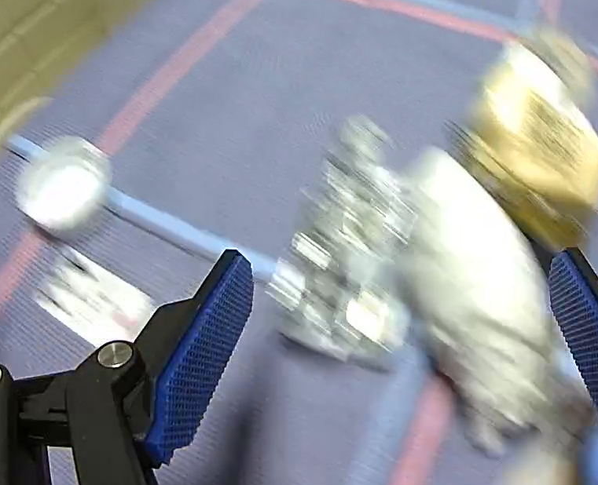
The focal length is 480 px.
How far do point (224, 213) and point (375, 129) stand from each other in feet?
0.229

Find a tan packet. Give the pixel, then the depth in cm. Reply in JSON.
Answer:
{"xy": [544, 146], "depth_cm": 13.7}

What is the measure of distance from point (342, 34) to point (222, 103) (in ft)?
0.235

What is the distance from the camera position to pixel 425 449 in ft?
0.433

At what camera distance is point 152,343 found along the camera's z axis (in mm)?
84

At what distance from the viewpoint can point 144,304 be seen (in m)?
0.163

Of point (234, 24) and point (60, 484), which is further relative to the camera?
point (234, 24)

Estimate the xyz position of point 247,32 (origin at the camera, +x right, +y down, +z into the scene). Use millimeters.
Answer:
(-30, -105, 230)

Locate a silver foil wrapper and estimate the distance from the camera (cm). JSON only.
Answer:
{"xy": [347, 264], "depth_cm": 14.7}

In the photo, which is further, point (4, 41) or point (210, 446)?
point (4, 41)

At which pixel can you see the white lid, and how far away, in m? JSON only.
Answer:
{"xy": [64, 185], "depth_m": 0.184}

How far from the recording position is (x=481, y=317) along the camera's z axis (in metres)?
0.119

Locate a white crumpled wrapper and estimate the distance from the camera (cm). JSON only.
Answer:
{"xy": [481, 303], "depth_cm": 11.9}

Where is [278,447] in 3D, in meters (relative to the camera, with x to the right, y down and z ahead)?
(-0.009, 0.062, 0.137)

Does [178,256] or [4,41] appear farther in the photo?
[4,41]

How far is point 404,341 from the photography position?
0.488 feet

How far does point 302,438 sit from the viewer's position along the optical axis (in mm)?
138

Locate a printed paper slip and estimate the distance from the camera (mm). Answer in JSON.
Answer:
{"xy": [96, 303], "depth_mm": 164}

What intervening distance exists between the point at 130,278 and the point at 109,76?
115 mm

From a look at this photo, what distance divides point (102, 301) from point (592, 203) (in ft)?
0.562

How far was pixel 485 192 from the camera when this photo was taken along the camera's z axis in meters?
0.134

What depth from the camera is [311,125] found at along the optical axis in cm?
19.5
